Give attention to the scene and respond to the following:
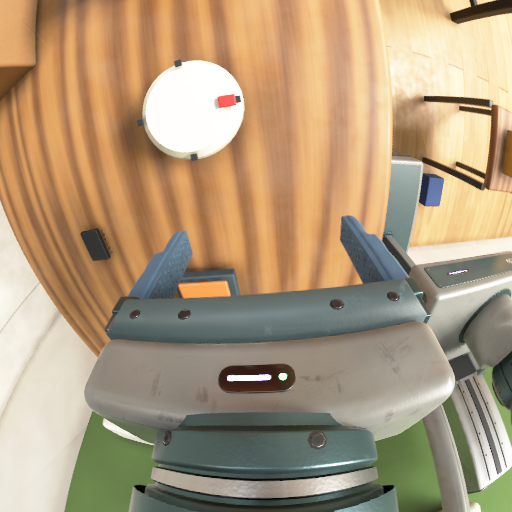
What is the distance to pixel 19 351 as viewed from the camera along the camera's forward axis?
0.702m

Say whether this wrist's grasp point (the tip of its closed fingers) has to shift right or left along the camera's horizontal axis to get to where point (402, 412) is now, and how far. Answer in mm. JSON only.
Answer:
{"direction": "right", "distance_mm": 30}

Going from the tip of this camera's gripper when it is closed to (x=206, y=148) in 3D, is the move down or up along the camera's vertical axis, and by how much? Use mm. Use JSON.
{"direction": "up", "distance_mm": 76}

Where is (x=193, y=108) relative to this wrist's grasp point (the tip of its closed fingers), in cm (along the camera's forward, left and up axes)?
(-0.5, 5.7, 10.6)

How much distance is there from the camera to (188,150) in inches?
7.02

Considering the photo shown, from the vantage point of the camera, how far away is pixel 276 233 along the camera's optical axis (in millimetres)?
292

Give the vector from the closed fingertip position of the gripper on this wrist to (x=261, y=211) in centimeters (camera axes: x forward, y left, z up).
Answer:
(11.3, -0.1, 3.9)

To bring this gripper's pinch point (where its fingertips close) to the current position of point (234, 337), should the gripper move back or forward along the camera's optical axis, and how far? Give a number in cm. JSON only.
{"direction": "back", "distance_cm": 9.9}

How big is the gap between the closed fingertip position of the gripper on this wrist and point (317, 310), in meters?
0.101

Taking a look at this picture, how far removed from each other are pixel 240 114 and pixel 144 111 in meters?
0.086

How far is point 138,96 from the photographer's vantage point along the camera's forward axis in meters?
0.195

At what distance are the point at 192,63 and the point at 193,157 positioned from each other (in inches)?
3.36

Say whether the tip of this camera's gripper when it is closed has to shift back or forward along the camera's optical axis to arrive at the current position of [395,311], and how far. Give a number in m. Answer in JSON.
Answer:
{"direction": "back", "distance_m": 0.101}

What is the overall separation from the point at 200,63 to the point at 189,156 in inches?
3.35

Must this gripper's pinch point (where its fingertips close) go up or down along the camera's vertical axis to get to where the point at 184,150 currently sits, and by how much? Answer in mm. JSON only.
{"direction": "up", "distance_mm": 76}

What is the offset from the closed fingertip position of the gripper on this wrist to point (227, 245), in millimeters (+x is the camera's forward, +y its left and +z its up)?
(140, 43, -1)

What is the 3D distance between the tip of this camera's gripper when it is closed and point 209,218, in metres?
0.138

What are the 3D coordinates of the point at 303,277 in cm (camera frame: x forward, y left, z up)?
(33.0, -6.9, -3.1)

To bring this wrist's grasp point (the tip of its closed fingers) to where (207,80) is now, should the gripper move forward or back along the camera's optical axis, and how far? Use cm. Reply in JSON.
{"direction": "back", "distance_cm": 1.8}

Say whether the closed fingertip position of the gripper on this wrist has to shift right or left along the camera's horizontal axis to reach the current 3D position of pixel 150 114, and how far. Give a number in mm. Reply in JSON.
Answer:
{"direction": "left", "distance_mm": 97}
